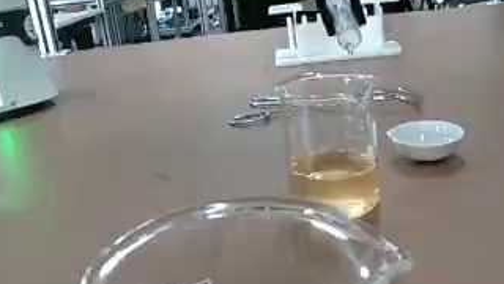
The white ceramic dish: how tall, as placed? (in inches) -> In this pose, the height of the white ceramic dish is 1.0 in.
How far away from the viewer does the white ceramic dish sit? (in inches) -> The white ceramic dish is at a depth of 21.6 in.
